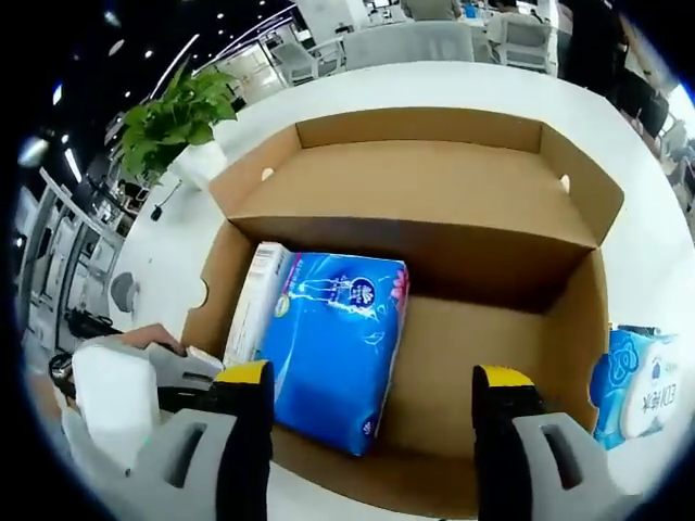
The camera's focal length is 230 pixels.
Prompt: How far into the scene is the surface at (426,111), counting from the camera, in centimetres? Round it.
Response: 19 cm

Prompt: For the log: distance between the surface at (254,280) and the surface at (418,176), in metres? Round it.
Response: 0.16 m

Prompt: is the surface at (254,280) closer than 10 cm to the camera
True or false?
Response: false

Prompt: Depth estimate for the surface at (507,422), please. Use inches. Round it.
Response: 2 in

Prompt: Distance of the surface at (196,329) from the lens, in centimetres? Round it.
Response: 16 cm

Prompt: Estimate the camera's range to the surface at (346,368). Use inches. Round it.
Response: 5 in

